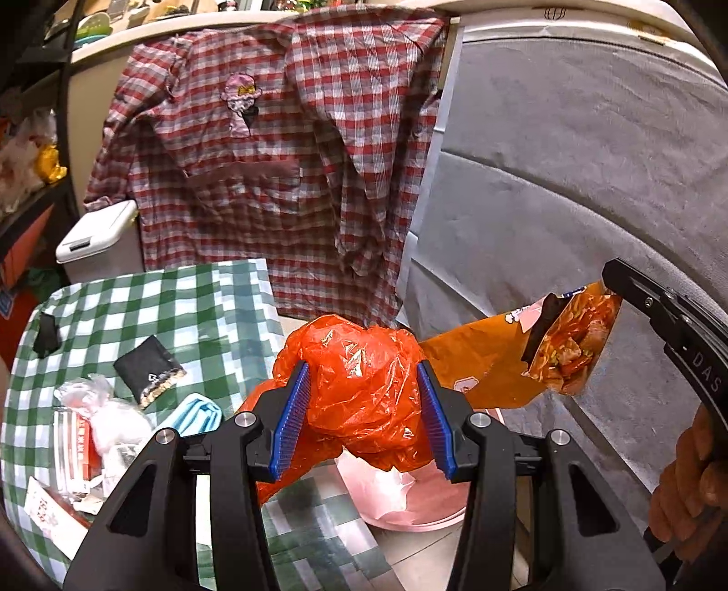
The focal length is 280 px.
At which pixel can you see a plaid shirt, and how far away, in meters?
(282, 158), 0.520 meters

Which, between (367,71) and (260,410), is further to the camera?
(367,71)

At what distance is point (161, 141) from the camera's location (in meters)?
0.461

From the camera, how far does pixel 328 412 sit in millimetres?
102

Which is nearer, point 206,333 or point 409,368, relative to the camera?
point 409,368

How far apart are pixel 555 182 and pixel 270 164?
519mm

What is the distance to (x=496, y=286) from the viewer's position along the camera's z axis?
34.1 cm

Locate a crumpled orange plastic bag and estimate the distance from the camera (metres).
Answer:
[359, 382], 0.104 metres

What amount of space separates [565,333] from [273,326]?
0.313 meters

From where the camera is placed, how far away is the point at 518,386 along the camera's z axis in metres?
0.172

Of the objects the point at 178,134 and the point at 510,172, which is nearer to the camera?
the point at 510,172

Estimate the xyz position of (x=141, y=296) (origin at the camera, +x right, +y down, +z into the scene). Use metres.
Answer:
(-0.337, 0.000, 0.323)

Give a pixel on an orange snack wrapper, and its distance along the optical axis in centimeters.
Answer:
(523, 363), 16.1 centimeters

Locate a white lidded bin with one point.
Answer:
(95, 236)

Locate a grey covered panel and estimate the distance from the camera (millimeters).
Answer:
(568, 203), 227 millimeters

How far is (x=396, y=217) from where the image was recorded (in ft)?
1.677

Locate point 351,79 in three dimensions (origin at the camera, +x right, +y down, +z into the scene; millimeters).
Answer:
(-21, -368, 371)

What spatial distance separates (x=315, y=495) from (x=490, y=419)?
19.1 centimetres

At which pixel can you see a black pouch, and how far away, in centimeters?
[148,370], 24.0 centimeters

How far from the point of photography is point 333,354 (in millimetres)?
111

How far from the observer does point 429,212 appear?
43.0cm

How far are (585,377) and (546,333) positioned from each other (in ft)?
0.164

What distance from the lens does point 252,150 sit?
0.518 m
